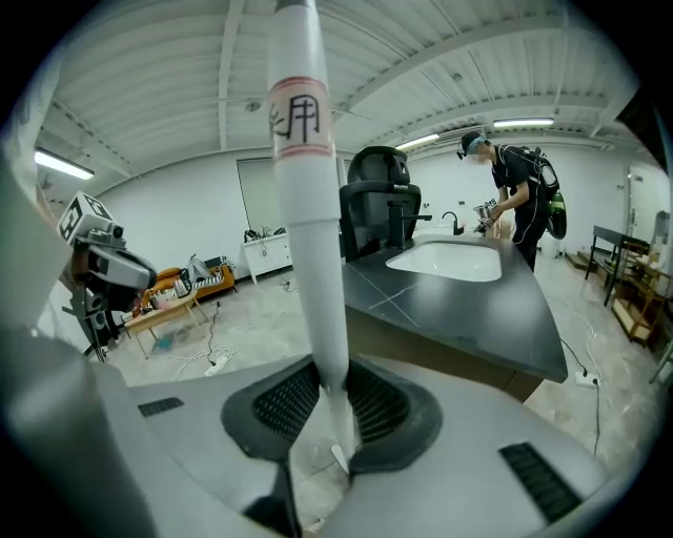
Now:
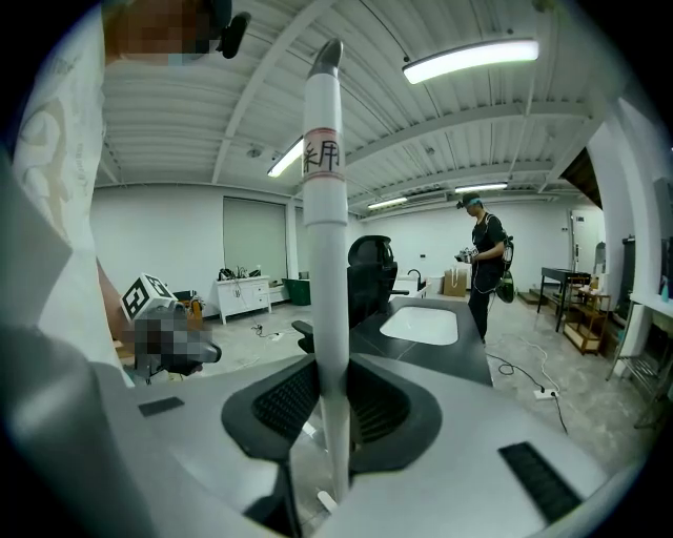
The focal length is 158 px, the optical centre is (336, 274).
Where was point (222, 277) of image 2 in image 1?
[247, 239]
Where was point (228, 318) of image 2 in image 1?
[259, 278]
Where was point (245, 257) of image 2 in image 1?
[268, 217]
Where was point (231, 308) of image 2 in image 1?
[260, 267]
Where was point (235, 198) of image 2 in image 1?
[247, 159]
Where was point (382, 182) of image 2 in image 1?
[407, 117]
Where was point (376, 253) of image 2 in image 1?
[387, 171]
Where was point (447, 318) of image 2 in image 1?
[487, 257]
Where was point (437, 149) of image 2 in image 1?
[465, 75]
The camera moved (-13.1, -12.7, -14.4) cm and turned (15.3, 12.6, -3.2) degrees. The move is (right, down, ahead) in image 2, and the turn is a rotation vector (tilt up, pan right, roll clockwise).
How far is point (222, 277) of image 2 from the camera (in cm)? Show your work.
Same point in image 1: (247, 239)
Lens distortion: too large to triangulate
Estimated depth ≈ 244.9 cm
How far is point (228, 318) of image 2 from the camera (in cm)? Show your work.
Same point in image 1: (259, 278)
Lens distortion: too large to triangulate
Estimated depth ≈ 263.3 cm
